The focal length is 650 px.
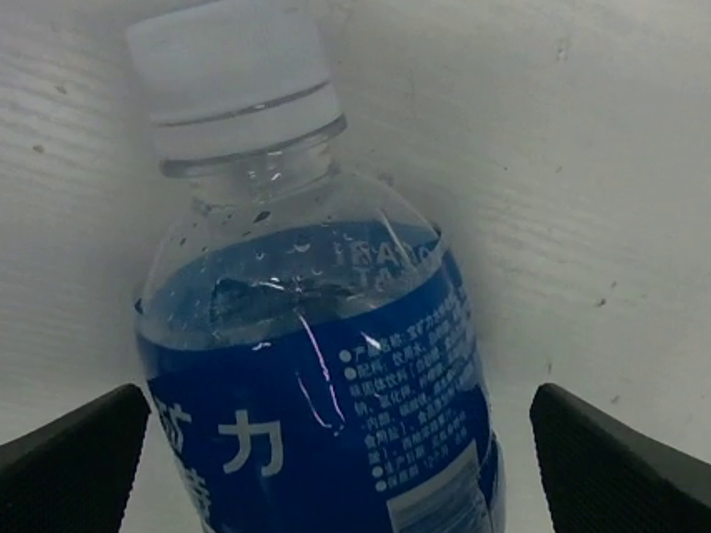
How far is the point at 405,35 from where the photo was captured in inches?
5.53

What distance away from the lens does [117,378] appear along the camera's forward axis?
0.545 ft

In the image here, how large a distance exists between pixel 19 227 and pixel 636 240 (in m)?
0.147

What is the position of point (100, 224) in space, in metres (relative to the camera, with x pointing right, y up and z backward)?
(-0.059, 0.010, -0.151)

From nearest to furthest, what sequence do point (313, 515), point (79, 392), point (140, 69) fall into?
1. point (313, 515)
2. point (140, 69)
3. point (79, 392)

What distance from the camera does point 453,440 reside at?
11.4cm

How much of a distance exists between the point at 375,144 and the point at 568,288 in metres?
0.062

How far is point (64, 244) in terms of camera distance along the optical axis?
152 millimetres

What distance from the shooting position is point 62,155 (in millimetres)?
145

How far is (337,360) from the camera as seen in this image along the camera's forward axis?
103mm

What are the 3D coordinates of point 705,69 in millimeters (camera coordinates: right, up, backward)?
(78, 44, -147)

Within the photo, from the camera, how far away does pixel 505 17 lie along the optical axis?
14.0cm

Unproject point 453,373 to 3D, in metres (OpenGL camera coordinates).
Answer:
(0.017, -0.019, -0.114)

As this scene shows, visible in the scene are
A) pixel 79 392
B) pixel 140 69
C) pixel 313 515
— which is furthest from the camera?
pixel 79 392

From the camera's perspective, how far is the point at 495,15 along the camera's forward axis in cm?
14.0

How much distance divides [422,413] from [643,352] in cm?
9.4

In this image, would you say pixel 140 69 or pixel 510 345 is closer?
pixel 140 69

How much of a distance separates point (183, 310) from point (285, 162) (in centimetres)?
4.9

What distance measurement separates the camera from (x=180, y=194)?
5.90 inches

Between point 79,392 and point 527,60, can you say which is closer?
point 527,60

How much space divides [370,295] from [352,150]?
5.2 centimetres

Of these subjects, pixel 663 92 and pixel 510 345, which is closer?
pixel 663 92
